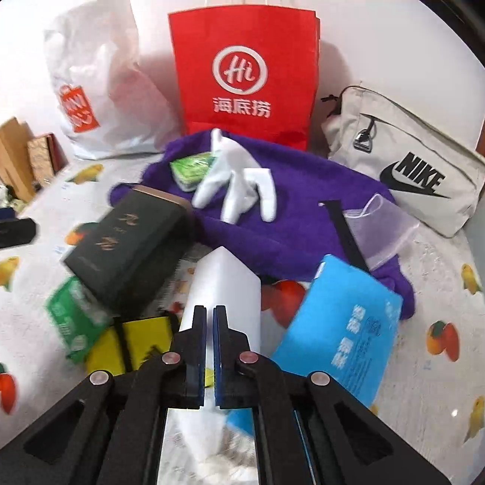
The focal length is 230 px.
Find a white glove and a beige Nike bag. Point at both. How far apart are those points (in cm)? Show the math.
White glove: at (234, 165), depth ≈ 26.7 cm
Beige Nike bag: at (363, 140), depth ≈ 26.9 cm
Difference in the image plane ≈ 22.2 cm
Depth difference = 26.9 − 26.7 = 0.2 cm
Distance = √(difference in the image plane² + depth difference²) = √(22.2² + 0.2²) = 22.2 cm
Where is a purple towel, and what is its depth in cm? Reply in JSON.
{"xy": [288, 248], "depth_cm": 20.8}
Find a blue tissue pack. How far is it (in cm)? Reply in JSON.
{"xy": [342, 332], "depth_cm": 13.4}
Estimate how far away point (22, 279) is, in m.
0.248
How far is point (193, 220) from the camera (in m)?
0.234
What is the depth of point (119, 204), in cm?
22.5
